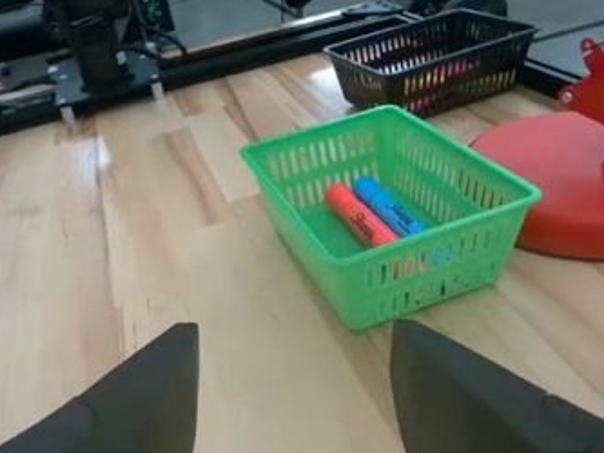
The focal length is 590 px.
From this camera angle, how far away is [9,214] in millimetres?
481

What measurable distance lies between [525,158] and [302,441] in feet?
0.788

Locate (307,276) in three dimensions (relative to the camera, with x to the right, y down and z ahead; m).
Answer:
(0.002, 0.030, 0.357)

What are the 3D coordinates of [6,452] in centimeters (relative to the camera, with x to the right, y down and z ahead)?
(-3.0, 2.3, 5.6)

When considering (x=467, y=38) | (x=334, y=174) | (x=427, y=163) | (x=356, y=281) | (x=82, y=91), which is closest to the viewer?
(x=356, y=281)

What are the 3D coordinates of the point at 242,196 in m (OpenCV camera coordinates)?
(-0.047, -0.023, 0.453)

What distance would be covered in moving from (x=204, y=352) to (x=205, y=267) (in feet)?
0.263

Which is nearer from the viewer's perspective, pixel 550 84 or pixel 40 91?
pixel 550 84

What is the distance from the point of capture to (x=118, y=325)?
33.8 cm

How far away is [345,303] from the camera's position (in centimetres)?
29.1

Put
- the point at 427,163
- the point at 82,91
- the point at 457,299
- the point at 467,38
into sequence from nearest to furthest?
the point at 457,299
the point at 427,163
the point at 467,38
the point at 82,91

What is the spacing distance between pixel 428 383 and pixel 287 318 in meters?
0.239

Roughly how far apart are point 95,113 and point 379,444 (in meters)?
0.553

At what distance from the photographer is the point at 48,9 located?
63.0 cm

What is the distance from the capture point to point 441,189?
0.366 metres

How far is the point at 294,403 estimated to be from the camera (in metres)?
0.274

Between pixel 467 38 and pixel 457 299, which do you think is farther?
pixel 467 38

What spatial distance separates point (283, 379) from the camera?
0.941ft

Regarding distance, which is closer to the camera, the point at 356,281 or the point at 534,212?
the point at 356,281

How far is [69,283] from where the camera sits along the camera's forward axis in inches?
15.02

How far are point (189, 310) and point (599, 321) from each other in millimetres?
215

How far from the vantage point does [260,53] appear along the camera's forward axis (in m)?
0.728

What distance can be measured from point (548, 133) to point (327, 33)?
0.416 m
